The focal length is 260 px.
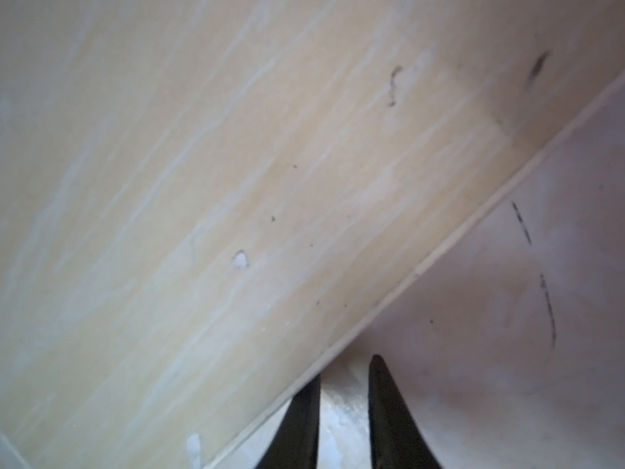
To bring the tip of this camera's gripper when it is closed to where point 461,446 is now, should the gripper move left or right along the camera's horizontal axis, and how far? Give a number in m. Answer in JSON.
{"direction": "right", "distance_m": 0.042}

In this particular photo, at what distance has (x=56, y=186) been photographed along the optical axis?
0.100 m

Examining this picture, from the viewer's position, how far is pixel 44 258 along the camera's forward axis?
106 millimetres

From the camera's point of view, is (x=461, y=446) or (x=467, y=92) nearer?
(x=467, y=92)

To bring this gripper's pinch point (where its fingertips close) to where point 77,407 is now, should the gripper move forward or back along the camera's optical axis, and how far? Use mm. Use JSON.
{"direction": "forward", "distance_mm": 18}

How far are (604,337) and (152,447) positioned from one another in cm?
16.0

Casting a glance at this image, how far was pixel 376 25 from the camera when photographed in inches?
2.65

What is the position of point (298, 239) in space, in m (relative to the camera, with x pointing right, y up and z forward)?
(-0.004, -0.001, 0.081)

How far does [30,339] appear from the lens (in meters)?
0.114

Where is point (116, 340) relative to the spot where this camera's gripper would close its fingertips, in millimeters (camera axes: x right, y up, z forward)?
(-81, 14, 8)

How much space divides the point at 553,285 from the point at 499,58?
0.065 metres

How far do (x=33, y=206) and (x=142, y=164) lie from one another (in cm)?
4.9

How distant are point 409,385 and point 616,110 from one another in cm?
10.1

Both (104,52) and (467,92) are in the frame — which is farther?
(104,52)

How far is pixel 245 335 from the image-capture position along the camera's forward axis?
9.0 centimetres

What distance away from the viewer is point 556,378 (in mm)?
78

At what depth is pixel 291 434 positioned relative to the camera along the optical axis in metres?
0.065

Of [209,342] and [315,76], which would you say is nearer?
[315,76]

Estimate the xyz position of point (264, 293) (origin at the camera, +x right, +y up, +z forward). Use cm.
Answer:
(-1.5, -1.8, 8.7)

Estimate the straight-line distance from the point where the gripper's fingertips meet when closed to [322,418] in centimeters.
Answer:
1.5

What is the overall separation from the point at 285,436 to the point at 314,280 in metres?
0.038

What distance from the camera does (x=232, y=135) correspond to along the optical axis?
0.081 metres

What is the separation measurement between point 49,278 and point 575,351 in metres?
0.184

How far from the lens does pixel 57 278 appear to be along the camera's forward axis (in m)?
0.106

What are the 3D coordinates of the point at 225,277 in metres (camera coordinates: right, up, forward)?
(-0.028, -0.013, 0.088)
